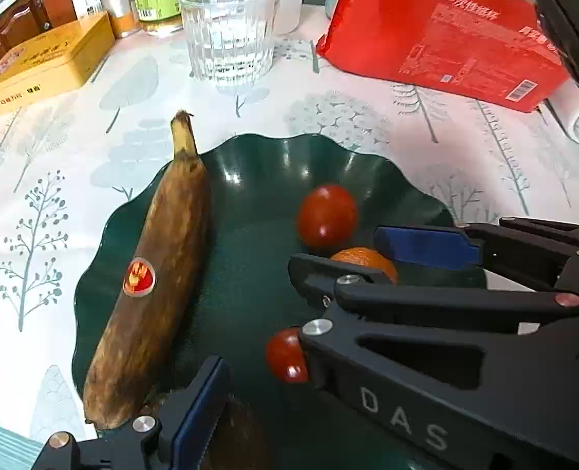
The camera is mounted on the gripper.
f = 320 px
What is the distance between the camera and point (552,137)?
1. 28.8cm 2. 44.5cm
1
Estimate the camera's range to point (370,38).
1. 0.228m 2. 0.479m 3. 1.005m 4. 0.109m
1
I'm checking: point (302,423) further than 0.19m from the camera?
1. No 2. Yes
1
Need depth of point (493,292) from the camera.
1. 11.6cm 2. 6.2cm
2
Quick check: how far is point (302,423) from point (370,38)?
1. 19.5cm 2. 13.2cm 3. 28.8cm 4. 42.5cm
3
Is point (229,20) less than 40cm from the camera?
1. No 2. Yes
2
